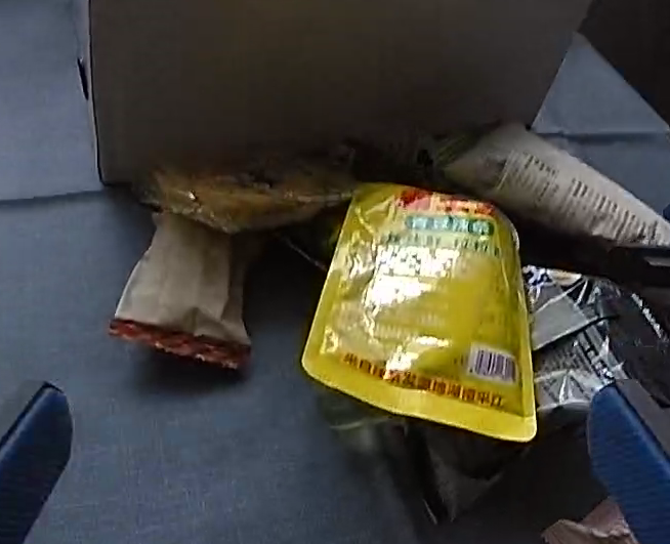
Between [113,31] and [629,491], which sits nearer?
[629,491]

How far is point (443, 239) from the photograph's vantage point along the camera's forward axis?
262 mm

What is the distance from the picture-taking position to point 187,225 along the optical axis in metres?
0.280

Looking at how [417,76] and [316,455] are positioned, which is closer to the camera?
[316,455]

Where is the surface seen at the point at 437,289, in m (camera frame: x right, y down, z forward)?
(0.040, 0.007, 0.246)

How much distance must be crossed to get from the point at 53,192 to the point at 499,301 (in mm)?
224

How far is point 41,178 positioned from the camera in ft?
1.001

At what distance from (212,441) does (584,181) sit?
0.728ft

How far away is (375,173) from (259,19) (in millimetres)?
106

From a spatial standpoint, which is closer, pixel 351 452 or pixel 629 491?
pixel 629 491

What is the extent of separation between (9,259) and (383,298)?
176 mm

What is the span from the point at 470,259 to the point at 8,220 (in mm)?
222

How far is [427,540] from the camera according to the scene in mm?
236

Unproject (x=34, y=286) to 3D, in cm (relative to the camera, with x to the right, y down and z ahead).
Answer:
(-13.8, 0.9, 26.8)

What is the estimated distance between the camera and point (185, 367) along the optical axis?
262mm

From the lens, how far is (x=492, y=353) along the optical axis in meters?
0.231

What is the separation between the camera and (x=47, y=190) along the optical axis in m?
0.301

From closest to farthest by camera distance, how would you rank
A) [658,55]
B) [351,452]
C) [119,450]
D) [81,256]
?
[119,450] → [351,452] → [81,256] → [658,55]

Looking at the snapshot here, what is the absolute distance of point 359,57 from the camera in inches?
12.07

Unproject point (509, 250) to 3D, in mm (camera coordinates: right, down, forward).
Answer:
(76, -8, 267)

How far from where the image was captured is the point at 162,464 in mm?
234

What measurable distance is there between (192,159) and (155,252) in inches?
2.08

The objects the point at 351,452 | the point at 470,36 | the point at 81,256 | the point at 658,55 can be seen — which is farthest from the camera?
the point at 658,55
